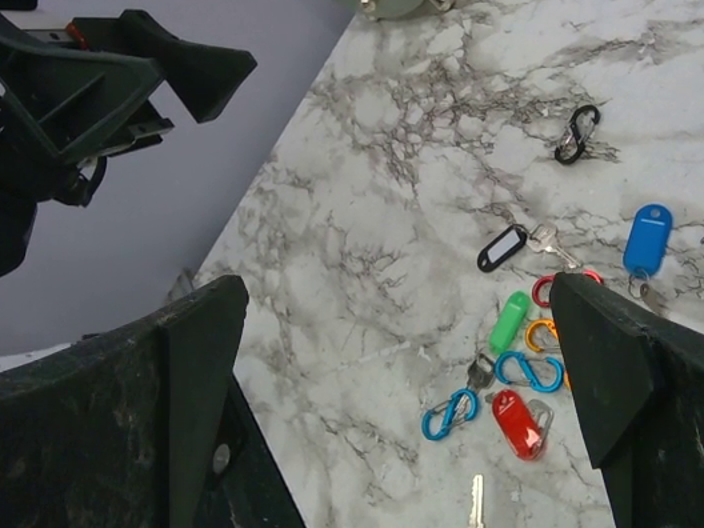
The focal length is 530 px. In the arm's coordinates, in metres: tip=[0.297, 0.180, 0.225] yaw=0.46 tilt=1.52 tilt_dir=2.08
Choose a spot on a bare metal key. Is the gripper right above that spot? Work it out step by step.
Bare metal key: at (475, 508)
Going straight down, the gripper lands at: (664, 424)
Offset right in the image ~ -0.130 m
Offset up in the image ~ -0.028 m
Image right, in the arm's axes = (cos(yaw), sin(yaw)) = (cos(0.46), sin(0.46)) = (0.896, 0.444)
Image up, in the arm's axes = (-sin(yaw), cos(yaw)) = (-0.444, 0.896)
Move = offset right * image right + offset up * image up = -0.130 * (0.896, 0.444) + (-0.028) * (-0.444, 0.896) = (-0.104, -0.083) m
Target = tip + move = (0.297, 0.180) + (-0.104, -0.083) = (0.193, 0.097) m
Distance to move = sqrt((-0.104)**2 + (-0.083)**2) = 0.133 m
Lined up (within 0.02 m)? 0.133 >= 0.02, so no
